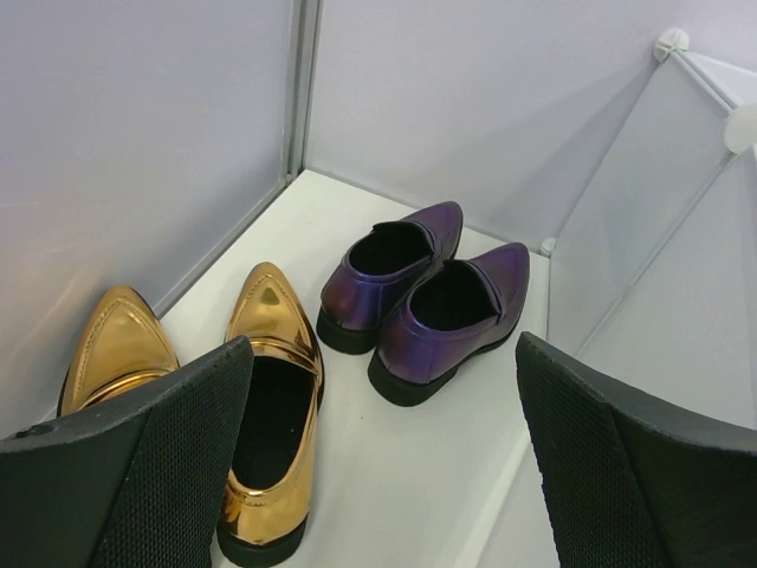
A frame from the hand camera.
Question: Could you estimate how far the purple shoe at (403, 249) is from the fingertips of the gripper? Report lengths in centimeters. Round it. Return JSON.
Answer: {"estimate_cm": 38}

Question: Does aligning the hand with the gold loafer at (266, 503) involve moving right? Return JSON.
Answer: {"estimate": false}

